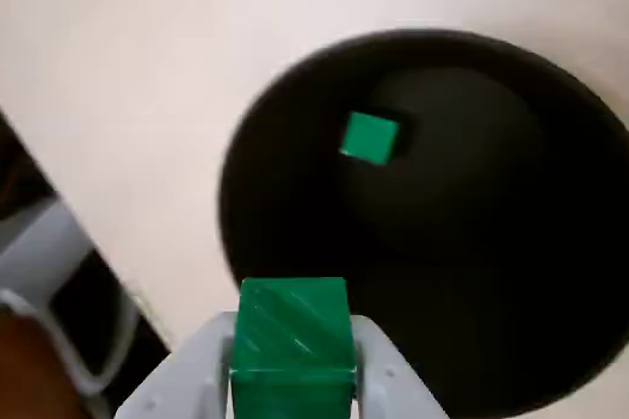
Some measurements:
The green block located at (370, 135) has a width of 2.1 cm.
The direct distance between the black pot located at (492, 247) and the green block located at (370, 135) works out to 7.1 cm.
The black pot lies at roughly 26.9 cm from the camera.
The green block located at (370, 135) is at a depth of 26.7 cm.
